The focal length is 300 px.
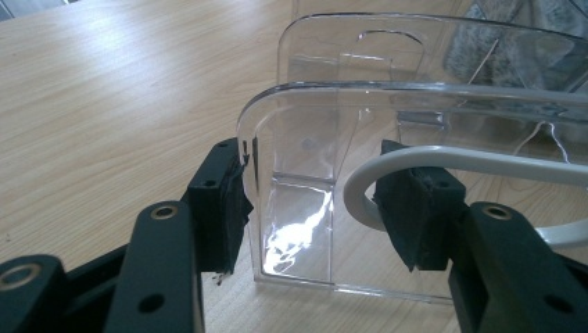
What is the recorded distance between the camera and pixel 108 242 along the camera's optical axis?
7.52 inches

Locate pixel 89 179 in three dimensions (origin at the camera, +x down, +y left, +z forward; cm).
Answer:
(1.0, 14.9, 21.8)

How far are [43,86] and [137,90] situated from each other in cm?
8.6

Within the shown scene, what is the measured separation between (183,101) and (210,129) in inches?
1.77

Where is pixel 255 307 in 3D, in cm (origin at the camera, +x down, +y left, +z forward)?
(8.1, 2.2, 17.3)

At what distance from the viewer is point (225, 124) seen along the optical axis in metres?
0.26

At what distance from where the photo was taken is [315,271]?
18.6 cm

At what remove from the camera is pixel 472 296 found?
0.07 metres

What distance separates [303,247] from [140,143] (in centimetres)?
15.4

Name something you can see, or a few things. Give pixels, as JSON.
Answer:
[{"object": "pale cable", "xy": [388, 163]}]

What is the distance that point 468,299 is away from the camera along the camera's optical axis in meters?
0.07

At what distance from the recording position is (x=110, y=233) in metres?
0.19

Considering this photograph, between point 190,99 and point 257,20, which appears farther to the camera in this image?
point 257,20

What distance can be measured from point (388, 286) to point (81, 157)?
240mm

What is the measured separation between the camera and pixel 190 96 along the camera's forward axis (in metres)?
0.28

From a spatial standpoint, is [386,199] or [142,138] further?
[142,138]

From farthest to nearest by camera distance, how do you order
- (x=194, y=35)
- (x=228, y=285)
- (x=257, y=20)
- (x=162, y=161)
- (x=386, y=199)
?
(x=257, y=20)
(x=194, y=35)
(x=162, y=161)
(x=228, y=285)
(x=386, y=199)

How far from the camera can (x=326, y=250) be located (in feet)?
0.64
